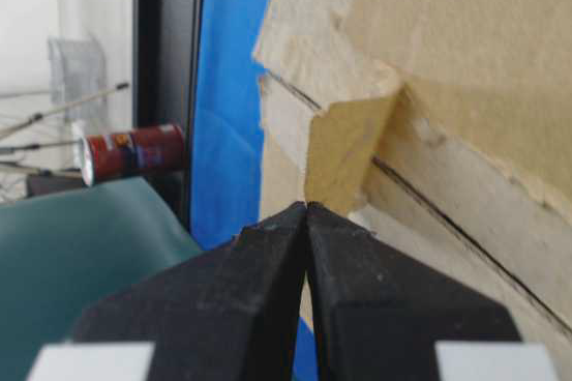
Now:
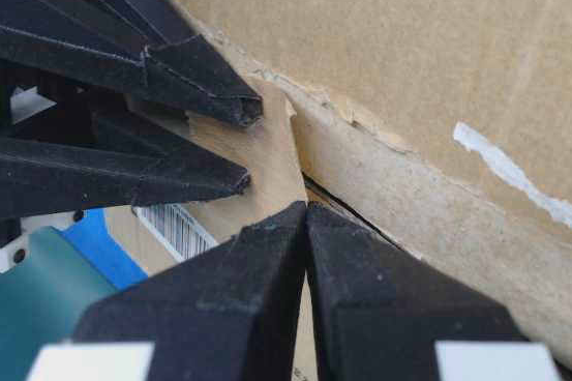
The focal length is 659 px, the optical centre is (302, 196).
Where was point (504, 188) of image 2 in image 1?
out of view
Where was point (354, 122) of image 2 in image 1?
[542, 201]
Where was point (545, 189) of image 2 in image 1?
out of view
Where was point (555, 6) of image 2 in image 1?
out of view
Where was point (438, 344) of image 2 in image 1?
on the gripper
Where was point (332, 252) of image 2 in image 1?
on the gripper
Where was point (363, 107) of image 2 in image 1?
[555, 188]
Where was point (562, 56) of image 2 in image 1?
out of view
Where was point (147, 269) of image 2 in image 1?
hidden
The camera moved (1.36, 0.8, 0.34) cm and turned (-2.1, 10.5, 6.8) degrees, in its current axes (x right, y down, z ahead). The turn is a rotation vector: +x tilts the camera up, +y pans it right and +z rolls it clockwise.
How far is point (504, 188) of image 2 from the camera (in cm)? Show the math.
In image 1: out of view, so can't triangulate
Depth ≈ 12.6 cm
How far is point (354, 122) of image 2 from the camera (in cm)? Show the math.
In image 1: (542, 201)
Lens distortion: small
Without the rotation = (542, 201) rotated by (2.1, -10.5, -6.8) degrees = (410, 157)
Disparity in x = 410 - 354 = 56 px
Pixels from centre = 410 - 302 = 108 px
Depth = (focal length × move right - pixels from centre × move ahead) / disparity = (659 × 1.36 - 108 × 0.34) / 56 = (896.24 - 36.72) / 56 = 859.52 / 56 = 15.3 cm
